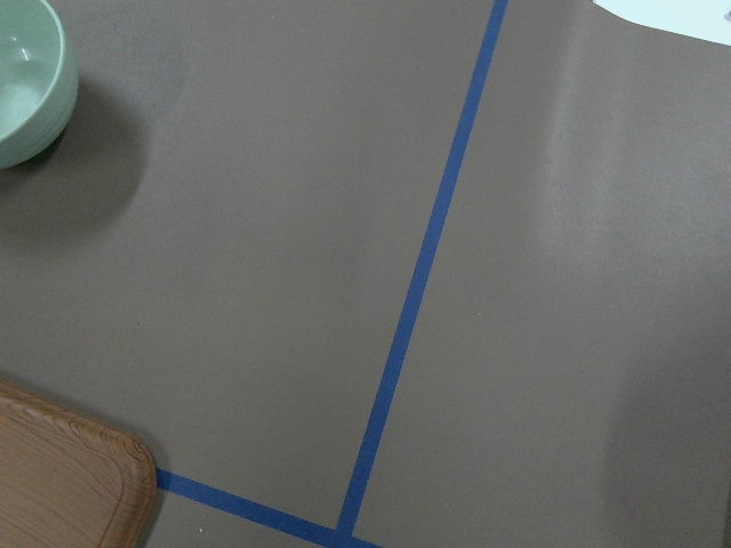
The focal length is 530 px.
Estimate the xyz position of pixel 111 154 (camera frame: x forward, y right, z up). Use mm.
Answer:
(373, -179, 86)

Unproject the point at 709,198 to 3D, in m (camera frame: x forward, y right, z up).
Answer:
(0.351, 0.228, 0.053)

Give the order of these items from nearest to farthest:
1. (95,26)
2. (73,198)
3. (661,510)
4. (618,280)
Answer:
(661,510) < (618,280) < (73,198) < (95,26)

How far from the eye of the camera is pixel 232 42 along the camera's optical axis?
397mm

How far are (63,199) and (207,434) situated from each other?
0.192 metres

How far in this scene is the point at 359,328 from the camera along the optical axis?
334 mm

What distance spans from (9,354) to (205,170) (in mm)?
171

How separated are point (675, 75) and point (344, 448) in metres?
0.345

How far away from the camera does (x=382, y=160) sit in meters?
0.366

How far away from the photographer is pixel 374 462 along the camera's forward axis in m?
0.312

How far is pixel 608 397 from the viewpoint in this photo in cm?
31.8

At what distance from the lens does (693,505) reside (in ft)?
0.983

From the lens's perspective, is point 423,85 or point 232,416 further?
point 423,85

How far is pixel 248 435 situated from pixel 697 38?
0.419 meters

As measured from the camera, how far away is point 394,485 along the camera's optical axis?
308 mm

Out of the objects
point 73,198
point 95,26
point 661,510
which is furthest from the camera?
point 95,26

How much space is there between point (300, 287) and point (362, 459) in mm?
113

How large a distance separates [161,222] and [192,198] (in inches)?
1.02

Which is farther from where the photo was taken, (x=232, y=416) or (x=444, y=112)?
(x=444, y=112)

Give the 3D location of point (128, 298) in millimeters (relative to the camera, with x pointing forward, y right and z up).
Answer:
(344, -154, -14)

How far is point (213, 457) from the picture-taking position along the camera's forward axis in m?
0.315

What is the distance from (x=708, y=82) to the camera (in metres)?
0.376

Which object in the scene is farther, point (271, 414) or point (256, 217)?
point (256, 217)
